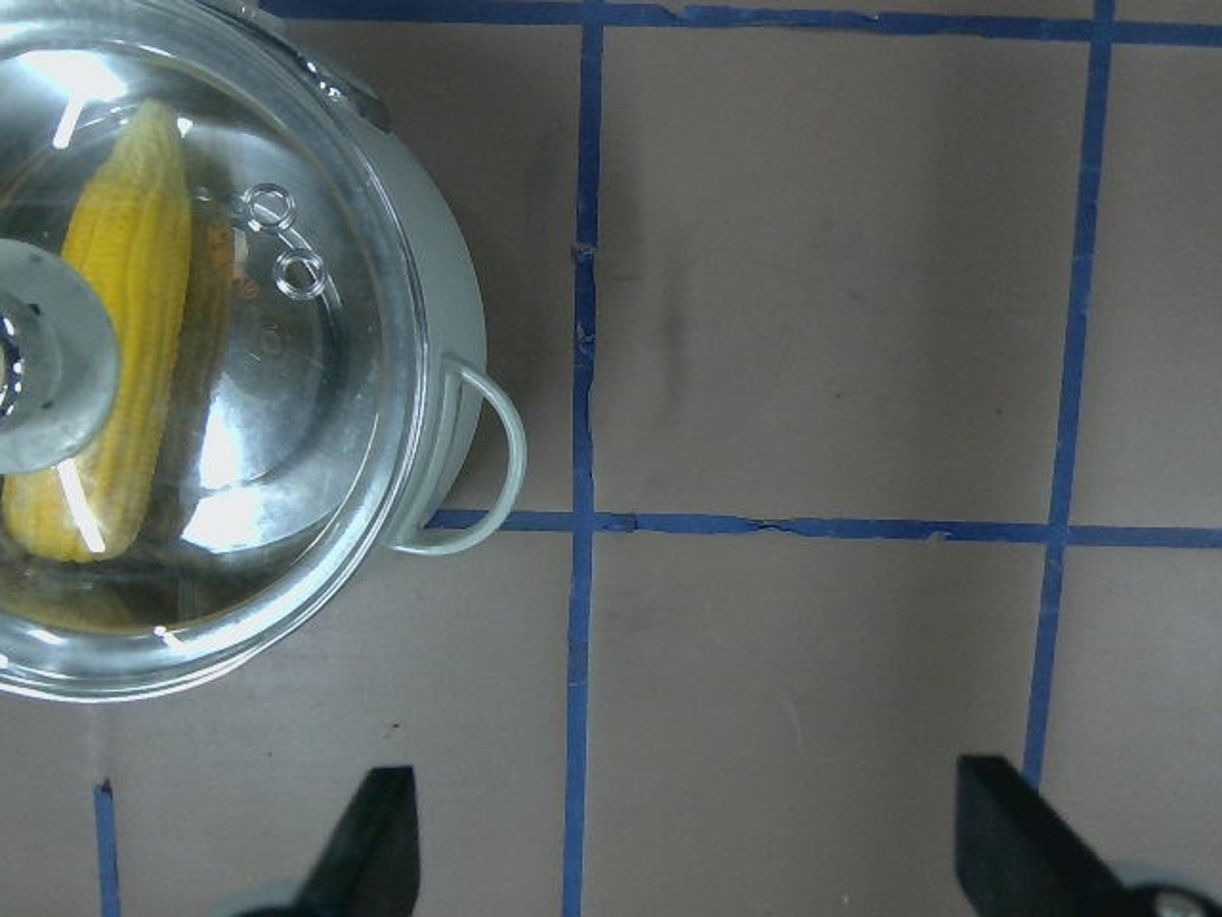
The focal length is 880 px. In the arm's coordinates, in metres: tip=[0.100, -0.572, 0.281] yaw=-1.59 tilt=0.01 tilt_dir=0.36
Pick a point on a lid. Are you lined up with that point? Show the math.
Lid: at (214, 325)
Spot straight below the gripper: (644, 530)
Error right in the image: about -0.186 m
Error up in the image: about 0.100 m
Image right, in the arm's axes = (cos(yaw), sin(yaw)) = (cos(-1.59), sin(-1.59)) = (-0.019, -1.000)
Image up, in the arm's axes = (-sin(yaw), cos(yaw)) = (1.000, -0.019)
Move = error right * image right + error up * image up = -0.186 * (-0.019, -1.000) + 0.100 * (1.000, -0.019) = (0.104, 0.184) m
Target = tip + move = (0.100, -0.572) + (0.104, 0.184) = (0.204, -0.388) m
Length of the move = sqrt(0.104^2 + 0.184^2) = 0.211 m
Lined up (within 0.02 m)? 0.211 >= 0.02, so no
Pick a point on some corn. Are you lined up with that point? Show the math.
Corn: at (79, 511)
Spot straight below the gripper: (644, 530)
Error right in the image: about -0.222 m
Error up in the image: about 0.026 m
Image right, in the arm's axes = (cos(yaw), sin(yaw)) = (cos(-1.59), sin(-1.59)) = (-0.019, -1.000)
Image up, in the arm's axes = (-sin(yaw), cos(yaw)) = (1.000, -0.019)
Move = error right * image right + error up * image up = -0.222 * (-0.019, -1.000) + 0.026 * (1.000, -0.019) = (0.030, 0.222) m
Target = tip + move = (0.100, -0.572) + (0.030, 0.222) = (0.130, -0.350) m
Length of the move = sqrt(0.030^2 + 0.222^2) = 0.224 m
Lined up (within 0.02 m)? 0.224 >= 0.02, so no
